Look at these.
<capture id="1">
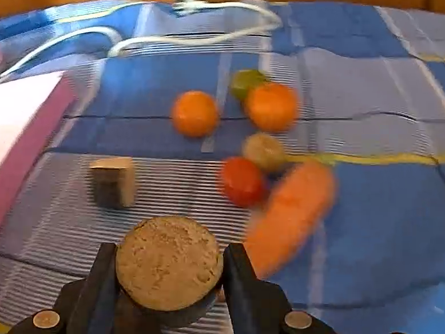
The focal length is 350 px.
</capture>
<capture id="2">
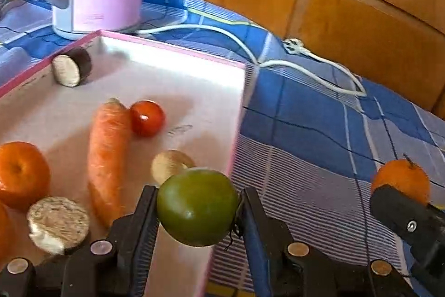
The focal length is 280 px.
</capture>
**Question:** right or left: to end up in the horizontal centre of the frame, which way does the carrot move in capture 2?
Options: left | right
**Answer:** right

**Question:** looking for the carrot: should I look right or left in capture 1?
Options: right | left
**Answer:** right

